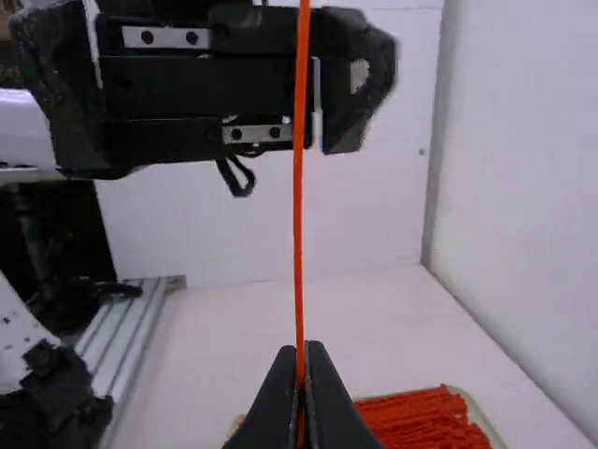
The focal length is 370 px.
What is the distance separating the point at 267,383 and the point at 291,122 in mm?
147

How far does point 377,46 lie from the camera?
11.6cm

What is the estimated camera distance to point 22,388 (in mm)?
367

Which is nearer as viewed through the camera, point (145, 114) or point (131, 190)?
point (145, 114)

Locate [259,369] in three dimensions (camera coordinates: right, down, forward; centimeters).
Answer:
(-7.2, 24.8, 64.8)

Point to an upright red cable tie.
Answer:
(299,235)

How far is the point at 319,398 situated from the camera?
0.213ft

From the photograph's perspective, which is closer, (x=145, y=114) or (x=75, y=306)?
(x=145, y=114)

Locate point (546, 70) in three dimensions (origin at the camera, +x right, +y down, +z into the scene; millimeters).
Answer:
(380, -244, 560)

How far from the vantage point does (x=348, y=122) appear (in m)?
0.15

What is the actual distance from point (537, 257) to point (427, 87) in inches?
17.29

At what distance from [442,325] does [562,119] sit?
426mm

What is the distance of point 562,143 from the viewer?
540 millimetres

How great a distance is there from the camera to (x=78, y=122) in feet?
0.38

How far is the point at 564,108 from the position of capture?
53.2cm

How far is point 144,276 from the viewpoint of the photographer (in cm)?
87.8

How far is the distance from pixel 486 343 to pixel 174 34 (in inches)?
29.01

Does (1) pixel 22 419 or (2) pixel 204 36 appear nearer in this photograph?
(2) pixel 204 36
